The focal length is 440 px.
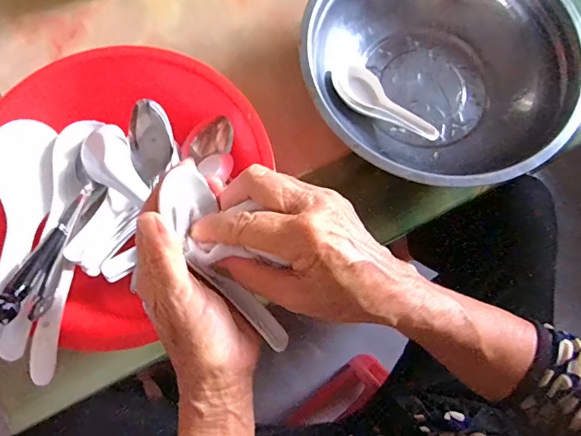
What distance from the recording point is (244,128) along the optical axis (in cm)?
38.4

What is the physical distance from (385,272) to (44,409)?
13.71 inches

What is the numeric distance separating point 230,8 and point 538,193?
0.41 m

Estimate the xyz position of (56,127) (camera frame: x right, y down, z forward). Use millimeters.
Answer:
(-208, -80, 391)

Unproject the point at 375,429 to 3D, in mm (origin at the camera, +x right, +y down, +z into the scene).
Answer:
(81, 203, 421)

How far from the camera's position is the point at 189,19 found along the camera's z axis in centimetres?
48.9

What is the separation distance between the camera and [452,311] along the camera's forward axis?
27.0 cm

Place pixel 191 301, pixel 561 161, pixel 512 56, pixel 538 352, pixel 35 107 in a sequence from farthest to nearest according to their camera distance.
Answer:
pixel 561 161
pixel 512 56
pixel 35 107
pixel 538 352
pixel 191 301

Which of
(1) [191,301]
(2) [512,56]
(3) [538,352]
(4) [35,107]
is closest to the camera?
(1) [191,301]

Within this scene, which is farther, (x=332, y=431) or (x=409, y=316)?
(x=332, y=431)

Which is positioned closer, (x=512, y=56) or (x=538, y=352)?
(x=538, y=352)

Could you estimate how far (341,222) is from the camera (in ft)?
0.83

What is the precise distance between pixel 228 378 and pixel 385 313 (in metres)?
0.10

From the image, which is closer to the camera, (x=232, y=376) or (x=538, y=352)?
(x=232, y=376)

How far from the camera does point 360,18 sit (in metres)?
0.45

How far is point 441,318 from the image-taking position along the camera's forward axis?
26.5 cm

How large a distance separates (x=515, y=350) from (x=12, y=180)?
1.297 ft

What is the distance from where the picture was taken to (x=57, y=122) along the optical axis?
1.283 feet

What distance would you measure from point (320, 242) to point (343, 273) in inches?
0.90

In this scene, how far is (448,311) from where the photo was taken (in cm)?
26.8

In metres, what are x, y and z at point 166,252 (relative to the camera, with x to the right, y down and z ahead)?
(-0.068, 0.019, 0.241)

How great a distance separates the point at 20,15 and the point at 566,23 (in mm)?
561

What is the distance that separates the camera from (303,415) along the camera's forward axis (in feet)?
2.67
